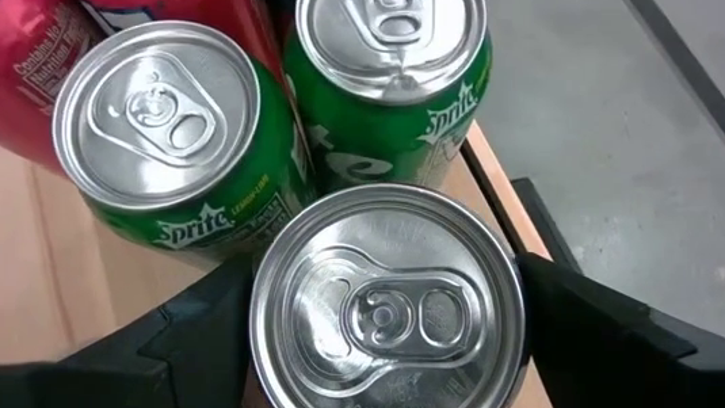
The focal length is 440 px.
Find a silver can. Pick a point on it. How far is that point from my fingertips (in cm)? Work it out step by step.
Where the fingertips would meet: at (400, 277), depth: about 10.9 cm
Silver can: at (389, 317), depth: about 8.8 cm
Ahead = object depth - fingertip depth = 8.8 - 10.9 = -2.1 cm
Right of the fingertips: about -0.4 cm
Down from the fingertips: about 0.5 cm
Total distance = sqrt(ahead^2 + right^2 + down^2) = sqrt((-2.1)^2 + (-0.4)^2 + 0.5^2) = 2.2 cm
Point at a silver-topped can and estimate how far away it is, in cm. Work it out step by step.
Pixel: (178, 143)
Opposite edges: (104, 220), (262, 66)
Size in pixels = sqrt((262 - 104)^2 + (220 - 66)^2) = 221 px
Actual size: about 5.8 cm
Depth = focal length * actual size / size in pixels = 440 * 5.8 / 221 = 11.5 cm
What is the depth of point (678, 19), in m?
1.421
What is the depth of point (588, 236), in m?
1.217
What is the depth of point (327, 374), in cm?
8.6
